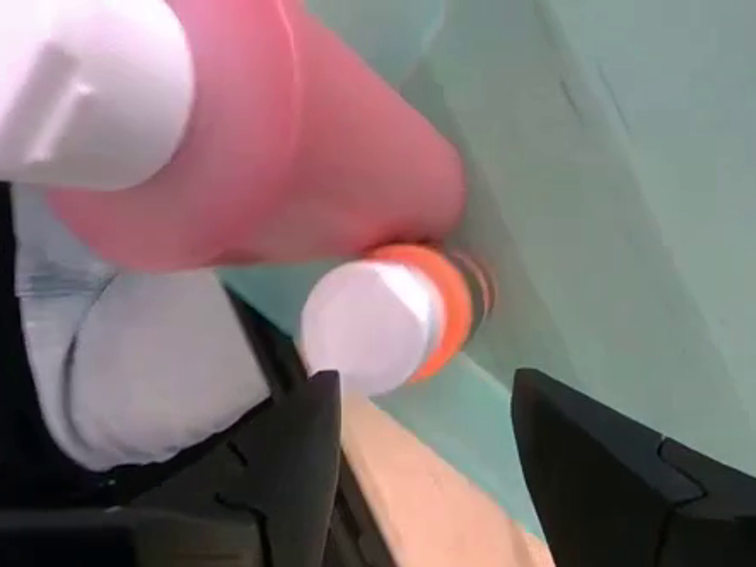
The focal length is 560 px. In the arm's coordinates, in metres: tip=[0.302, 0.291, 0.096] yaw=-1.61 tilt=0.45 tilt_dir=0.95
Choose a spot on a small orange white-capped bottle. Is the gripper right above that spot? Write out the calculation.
Small orange white-capped bottle: pixel (407, 316)
Spot straight below the gripper: (518, 326)
Gap right in the image: about -0.007 m
Gap up in the image: about 0.016 m
Image right, in the arm's axes = (cos(yaw), sin(yaw)) = (cos(-1.61), sin(-1.61)) = (-0.039, -0.999)
Image up, in the arm's axes = (-sin(yaw), cos(yaw)) = (0.999, -0.039)
Move = gap right * image right + gap up * image up = -0.007 * (-0.039, -0.999) + 0.016 * (0.999, -0.039) = (0.016, 0.006) m
Goal = tip + move = (0.302, 0.291) + (0.016, 0.006) = (0.318, 0.297) m
Length of the move = sqrt(0.016^2 + 0.006^2) = 0.017 m
Lined up (within 0.02 m)? 0.017 < 0.02, so yes
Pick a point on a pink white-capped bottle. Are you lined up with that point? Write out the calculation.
Pink white-capped bottle: pixel (272, 156)
Spot straight below the gripper: (518, 326)
Gap right in the image: about -0.014 m
Gap up in the image: about 0.042 m
Image right, in the arm's axes = (cos(yaw), sin(yaw)) = (cos(-1.61), sin(-1.61)) = (-0.039, -0.999)
Image up, in the arm's axes = (-sin(yaw), cos(yaw)) = (0.999, -0.039)
Move = gap right * image right + gap up * image up = -0.014 * (-0.039, -0.999) + 0.042 * (0.999, -0.039) = (0.043, 0.012) m
Goal = tip + move = (0.302, 0.291) + (0.043, 0.012) = (0.345, 0.303) m
Length of the move = sqrt(0.043^2 + 0.012^2) = 0.045 m
Lined up (within 0.02 m)? 0.045 >= 0.02, so no
